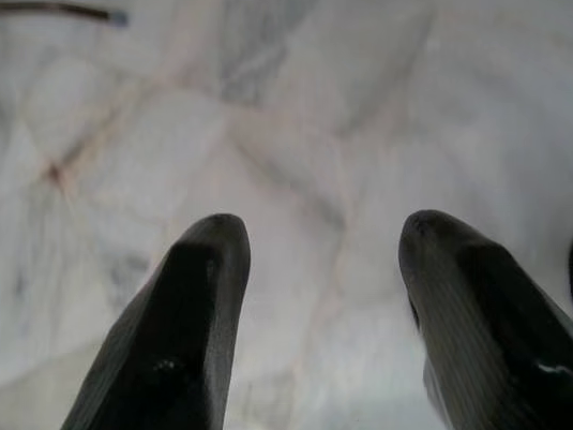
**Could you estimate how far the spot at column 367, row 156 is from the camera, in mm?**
The spot at column 367, row 156 sits about 678 mm away.

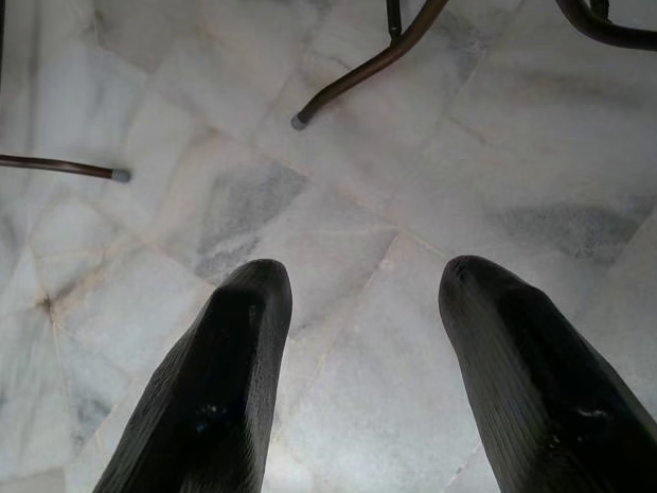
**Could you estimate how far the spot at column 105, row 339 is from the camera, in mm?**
The spot at column 105, row 339 sits about 848 mm away.

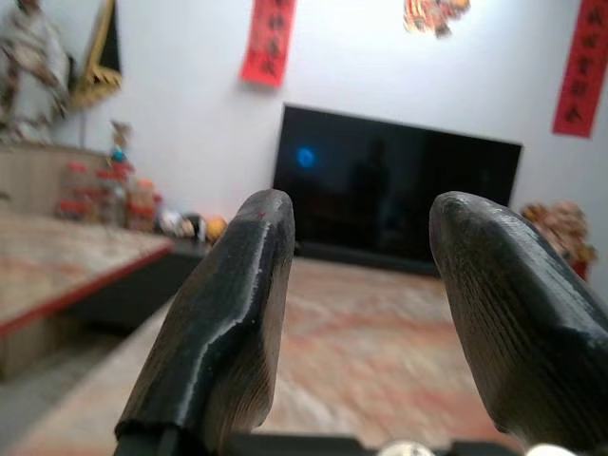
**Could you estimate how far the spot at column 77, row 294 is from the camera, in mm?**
The spot at column 77, row 294 sits about 599 mm away.

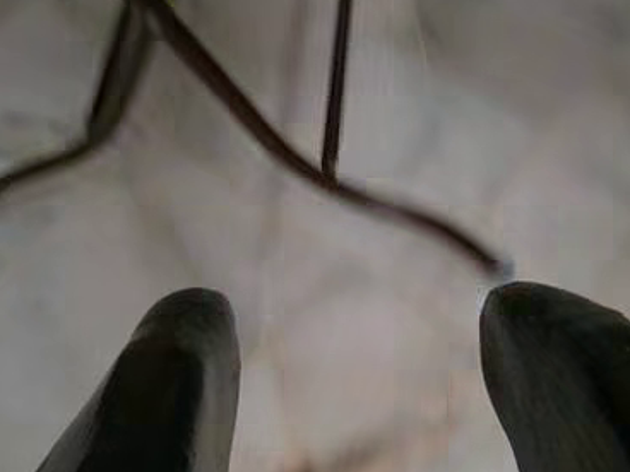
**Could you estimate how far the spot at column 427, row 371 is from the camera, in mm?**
The spot at column 427, row 371 sits about 740 mm away.

